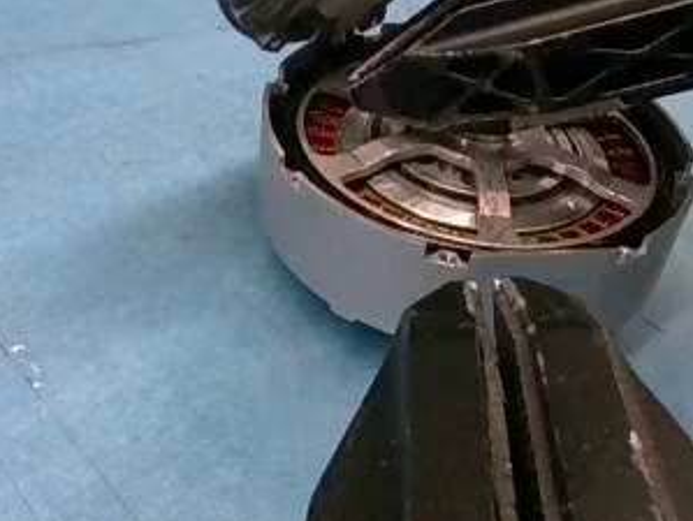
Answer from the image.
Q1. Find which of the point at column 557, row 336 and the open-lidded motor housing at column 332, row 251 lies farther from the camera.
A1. The open-lidded motor housing at column 332, row 251

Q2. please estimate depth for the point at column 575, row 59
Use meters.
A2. 0.162 m

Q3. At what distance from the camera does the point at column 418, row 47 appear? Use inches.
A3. 6.7 in

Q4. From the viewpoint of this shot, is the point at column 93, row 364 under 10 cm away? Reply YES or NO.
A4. NO

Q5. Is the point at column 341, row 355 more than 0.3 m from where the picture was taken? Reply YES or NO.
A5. NO

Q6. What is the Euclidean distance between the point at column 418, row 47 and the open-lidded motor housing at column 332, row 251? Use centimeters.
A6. 4.3 cm

